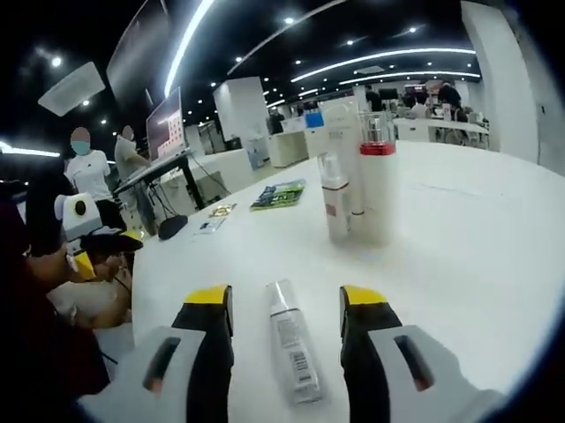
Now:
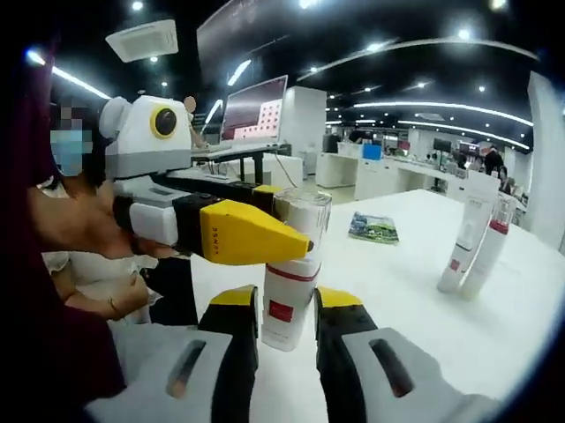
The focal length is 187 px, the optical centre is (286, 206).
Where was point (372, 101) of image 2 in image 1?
[308, 72]
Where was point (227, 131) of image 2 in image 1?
[153, 152]
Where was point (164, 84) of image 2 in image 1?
[103, 121]
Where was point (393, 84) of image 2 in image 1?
[321, 49]
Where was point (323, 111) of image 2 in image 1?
[261, 96]
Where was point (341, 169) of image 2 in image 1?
[293, 145]
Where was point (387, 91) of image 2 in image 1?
[319, 57]
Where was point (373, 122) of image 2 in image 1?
[316, 91]
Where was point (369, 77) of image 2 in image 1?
[296, 50]
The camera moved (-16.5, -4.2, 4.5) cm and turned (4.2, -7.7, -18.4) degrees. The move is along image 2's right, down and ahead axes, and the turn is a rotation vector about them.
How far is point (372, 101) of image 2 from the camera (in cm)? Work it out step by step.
Same point in image 1: (308, 72)
Lens distortion: too large to triangulate
Estimated depth ≈ 445.8 cm
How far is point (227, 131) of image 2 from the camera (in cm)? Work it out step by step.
Same point in image 1: (153, 152)
Lens distortion: too large to triangulate
Estimated depth ≈ 72.1 cm
